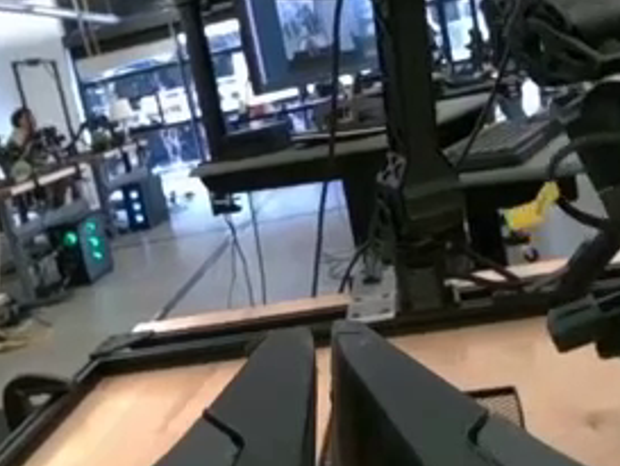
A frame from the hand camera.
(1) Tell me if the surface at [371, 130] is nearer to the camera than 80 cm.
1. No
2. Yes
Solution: 1
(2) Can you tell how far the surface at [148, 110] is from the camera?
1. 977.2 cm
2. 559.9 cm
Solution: 2
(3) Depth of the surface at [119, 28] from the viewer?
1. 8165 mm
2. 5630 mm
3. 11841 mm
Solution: 2
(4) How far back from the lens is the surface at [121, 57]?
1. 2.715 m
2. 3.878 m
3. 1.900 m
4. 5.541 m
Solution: 4
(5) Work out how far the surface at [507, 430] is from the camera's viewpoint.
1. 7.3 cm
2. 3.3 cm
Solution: 1
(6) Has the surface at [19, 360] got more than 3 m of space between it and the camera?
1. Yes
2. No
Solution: 1
